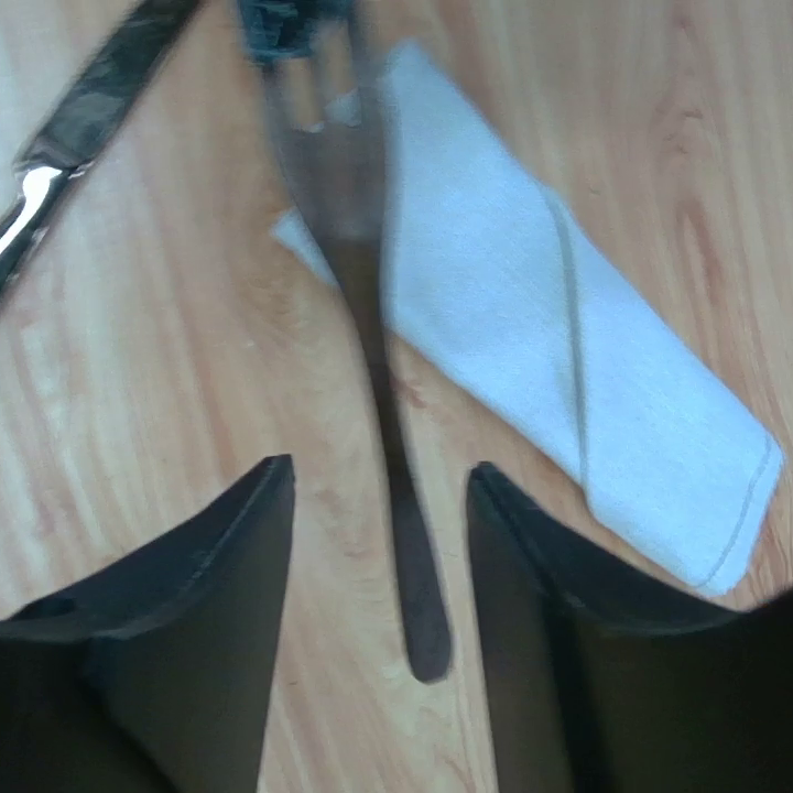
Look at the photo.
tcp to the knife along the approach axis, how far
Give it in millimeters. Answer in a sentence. In the gripper's forward direction, the gap from the tips to the knife measures 140 mm.
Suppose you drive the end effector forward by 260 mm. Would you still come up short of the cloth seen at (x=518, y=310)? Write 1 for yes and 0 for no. 0
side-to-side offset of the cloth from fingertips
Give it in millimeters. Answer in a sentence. Relative to the jaws, the side-to-side position of the cloth is 55 mm right.
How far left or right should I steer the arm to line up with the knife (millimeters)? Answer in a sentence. The left/right gap between the gripper fingers and the knife measures 105 mm left.
